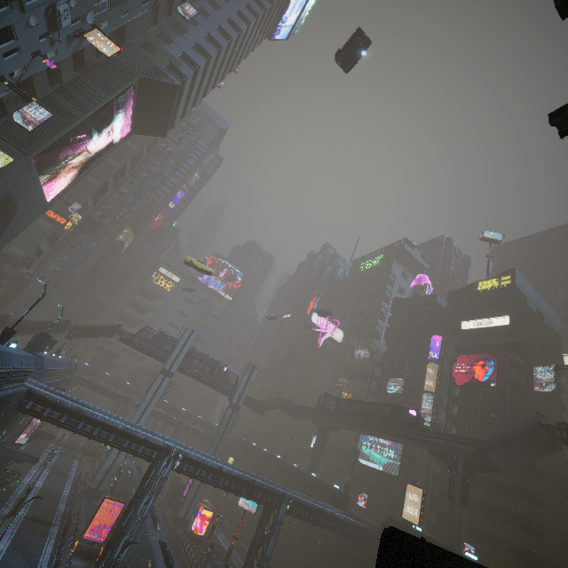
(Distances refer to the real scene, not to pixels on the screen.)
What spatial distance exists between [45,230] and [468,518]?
76.7m

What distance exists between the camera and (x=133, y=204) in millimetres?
74625

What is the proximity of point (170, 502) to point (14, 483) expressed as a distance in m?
26.3

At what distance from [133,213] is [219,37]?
54879 mm

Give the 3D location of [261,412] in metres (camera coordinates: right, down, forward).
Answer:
(-4.59, 26.04, 57.66)

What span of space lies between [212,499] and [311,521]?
44.7 metres

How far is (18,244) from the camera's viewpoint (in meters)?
46.7

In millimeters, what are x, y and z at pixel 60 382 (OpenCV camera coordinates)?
(-30971, 13731, 39406)

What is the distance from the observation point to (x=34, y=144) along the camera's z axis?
2431cm

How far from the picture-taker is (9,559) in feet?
76.2

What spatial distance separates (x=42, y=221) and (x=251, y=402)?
163ft

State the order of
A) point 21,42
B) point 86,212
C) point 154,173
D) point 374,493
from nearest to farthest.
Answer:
point 21,42, point 374,493, point 86,212, point 154,173

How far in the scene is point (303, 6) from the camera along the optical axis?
54.9 m

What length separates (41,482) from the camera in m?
38.0

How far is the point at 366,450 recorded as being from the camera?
5309cm

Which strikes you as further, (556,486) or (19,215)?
(556,486)

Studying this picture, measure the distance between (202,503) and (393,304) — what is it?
5870 centimetres

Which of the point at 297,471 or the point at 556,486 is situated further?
the point at 297,471

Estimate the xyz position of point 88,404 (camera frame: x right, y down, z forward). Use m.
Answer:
(-18.43, 11.33, 26.75)

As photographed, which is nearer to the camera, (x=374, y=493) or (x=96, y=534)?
(x=96, y=534)

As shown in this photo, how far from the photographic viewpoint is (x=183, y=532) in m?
41.2

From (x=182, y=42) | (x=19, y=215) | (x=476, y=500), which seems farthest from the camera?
(x=476, y=500)

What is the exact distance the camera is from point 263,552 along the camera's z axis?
28594 mm
